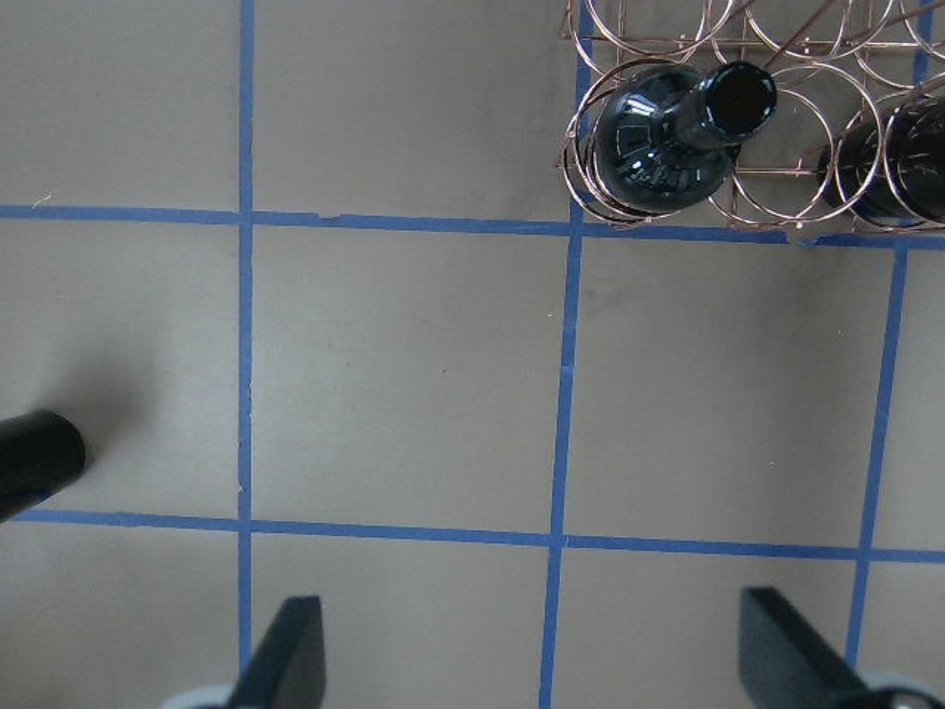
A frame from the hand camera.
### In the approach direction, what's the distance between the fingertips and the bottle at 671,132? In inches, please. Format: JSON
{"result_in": 5.8}

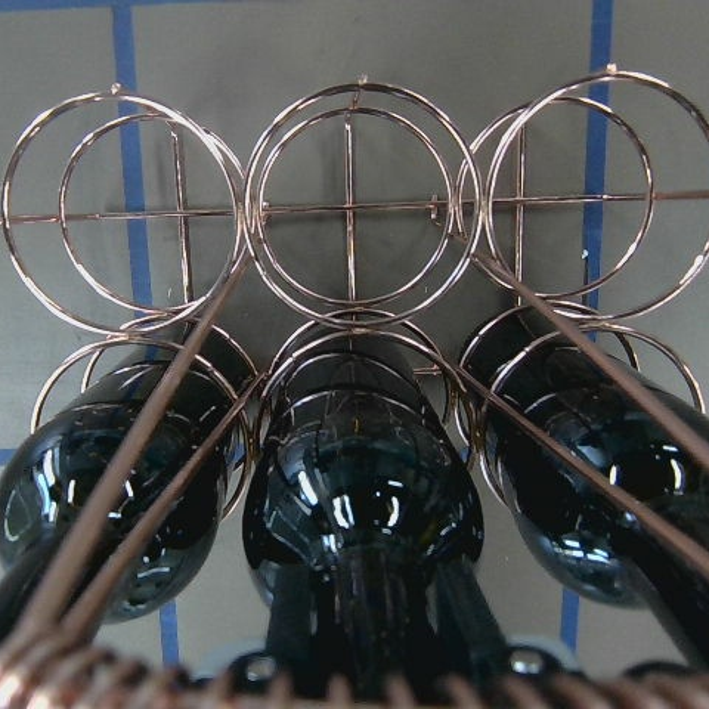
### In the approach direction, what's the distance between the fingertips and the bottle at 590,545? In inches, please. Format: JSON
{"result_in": 1.9}

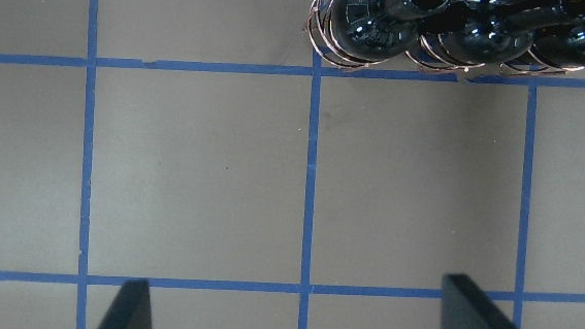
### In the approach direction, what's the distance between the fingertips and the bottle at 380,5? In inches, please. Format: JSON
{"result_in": 6.6}

